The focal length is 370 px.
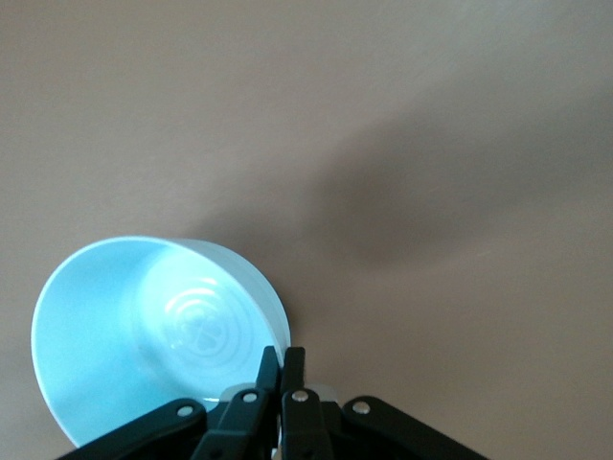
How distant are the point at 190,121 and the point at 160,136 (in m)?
0.031

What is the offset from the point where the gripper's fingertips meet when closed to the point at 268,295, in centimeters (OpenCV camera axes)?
(-1.0, -2.7, 2.4)

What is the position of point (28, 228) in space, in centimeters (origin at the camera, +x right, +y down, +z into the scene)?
(-27.8, -0.3, 36.3)

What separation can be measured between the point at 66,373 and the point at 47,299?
0.136ft

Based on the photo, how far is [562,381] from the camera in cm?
31.0

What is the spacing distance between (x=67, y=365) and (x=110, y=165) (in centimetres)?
20.1

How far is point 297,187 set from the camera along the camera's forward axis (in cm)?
30.7

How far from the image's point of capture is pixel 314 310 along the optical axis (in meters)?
0.339

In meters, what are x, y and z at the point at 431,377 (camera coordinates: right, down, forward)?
(0.111, 0.132, 0.335)

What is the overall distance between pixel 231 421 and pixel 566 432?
0.353 metres

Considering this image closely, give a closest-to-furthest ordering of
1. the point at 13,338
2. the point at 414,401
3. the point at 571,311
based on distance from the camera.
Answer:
the point at 571,311 → the point at 414,401 → the point at 13,338

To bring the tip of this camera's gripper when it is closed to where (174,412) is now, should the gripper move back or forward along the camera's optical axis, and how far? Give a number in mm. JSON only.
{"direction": "back", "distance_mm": 57}

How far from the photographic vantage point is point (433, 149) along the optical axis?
27.6 cm

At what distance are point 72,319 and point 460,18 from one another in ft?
0.967

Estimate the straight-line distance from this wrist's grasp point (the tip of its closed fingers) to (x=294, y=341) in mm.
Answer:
194

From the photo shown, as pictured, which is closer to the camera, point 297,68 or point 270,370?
point 270,370

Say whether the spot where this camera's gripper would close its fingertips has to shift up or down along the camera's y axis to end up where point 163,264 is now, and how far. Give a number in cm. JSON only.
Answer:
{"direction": "up", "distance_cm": 4.1}

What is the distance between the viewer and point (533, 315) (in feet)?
0.980

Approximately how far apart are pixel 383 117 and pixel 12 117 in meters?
0.326

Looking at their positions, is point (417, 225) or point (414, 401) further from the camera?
point (414, 401)

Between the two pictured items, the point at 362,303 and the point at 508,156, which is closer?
the point at 508,156

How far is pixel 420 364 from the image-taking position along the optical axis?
334 millimetres

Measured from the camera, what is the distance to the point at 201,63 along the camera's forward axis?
0.954 ft

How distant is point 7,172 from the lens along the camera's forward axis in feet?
1.144

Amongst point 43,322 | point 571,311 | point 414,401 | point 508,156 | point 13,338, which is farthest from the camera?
point 13,338

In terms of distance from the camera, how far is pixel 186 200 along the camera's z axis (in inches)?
12.95

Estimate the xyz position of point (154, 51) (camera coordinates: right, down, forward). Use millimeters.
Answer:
(-124, -144, 294)
